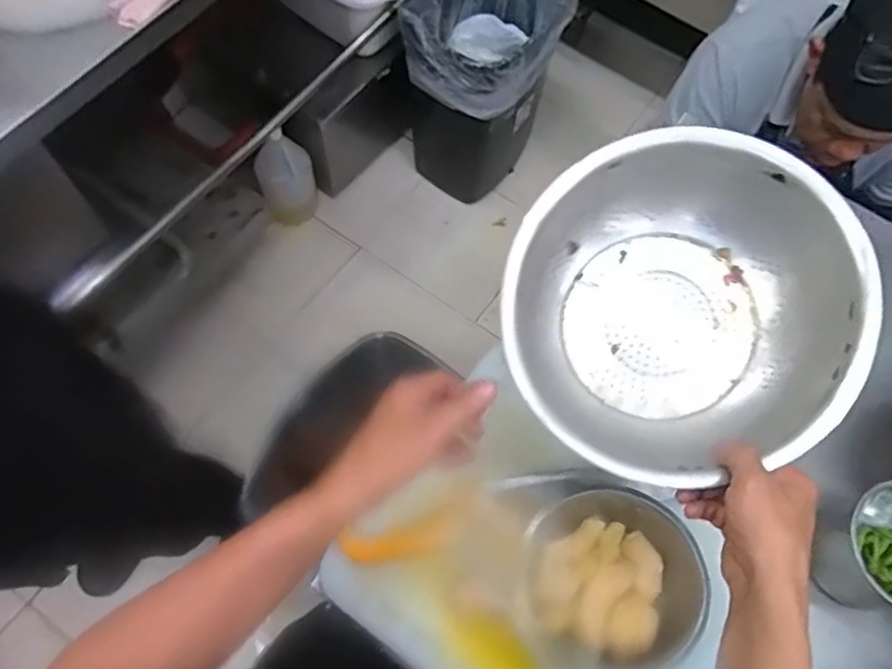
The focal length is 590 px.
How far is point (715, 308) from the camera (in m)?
0.434
